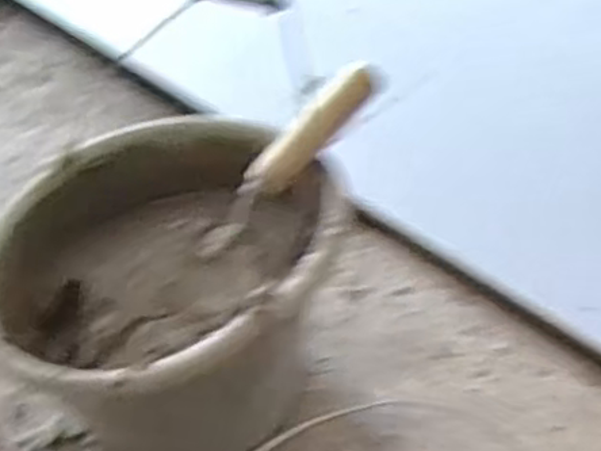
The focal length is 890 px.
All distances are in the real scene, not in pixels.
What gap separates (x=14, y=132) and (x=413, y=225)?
20.22 inches

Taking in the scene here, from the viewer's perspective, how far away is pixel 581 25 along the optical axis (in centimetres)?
122.2

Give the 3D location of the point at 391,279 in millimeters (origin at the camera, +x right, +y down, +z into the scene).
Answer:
(89, 55, 908)

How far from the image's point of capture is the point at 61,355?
0.72 meters

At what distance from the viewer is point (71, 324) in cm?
72.8

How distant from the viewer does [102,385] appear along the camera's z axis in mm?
586

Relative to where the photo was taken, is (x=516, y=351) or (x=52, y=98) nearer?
(x=516, y=351)

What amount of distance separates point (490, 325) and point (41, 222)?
435 mm

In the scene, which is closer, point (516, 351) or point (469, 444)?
point (469, 444)

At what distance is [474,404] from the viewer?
0.80m

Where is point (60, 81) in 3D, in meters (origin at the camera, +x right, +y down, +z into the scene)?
(-0.317, -0.190, 1.159)

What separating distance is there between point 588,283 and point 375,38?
1.400 feet

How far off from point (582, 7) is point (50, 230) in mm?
812

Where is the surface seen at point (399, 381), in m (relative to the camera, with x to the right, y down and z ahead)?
(0.087, 0.139, 0.806)

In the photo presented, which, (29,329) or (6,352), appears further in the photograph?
(29,329)

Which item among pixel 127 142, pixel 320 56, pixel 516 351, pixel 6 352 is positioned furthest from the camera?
pixel 320 56

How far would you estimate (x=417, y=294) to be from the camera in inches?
35.41

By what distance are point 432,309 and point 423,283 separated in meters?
0.03

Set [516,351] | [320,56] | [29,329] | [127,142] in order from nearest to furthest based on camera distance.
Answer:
[29,329], [127,142], [516,351], [320,56]

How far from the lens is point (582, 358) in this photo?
0.85 metres

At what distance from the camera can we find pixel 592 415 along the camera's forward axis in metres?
0.80

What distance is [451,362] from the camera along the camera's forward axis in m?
0.84

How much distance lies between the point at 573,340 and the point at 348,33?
1.629ft
